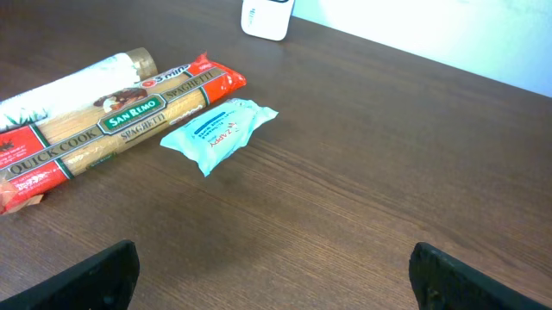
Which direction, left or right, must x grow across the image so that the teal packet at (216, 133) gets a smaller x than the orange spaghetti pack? left
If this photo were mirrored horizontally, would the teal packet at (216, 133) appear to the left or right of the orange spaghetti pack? left
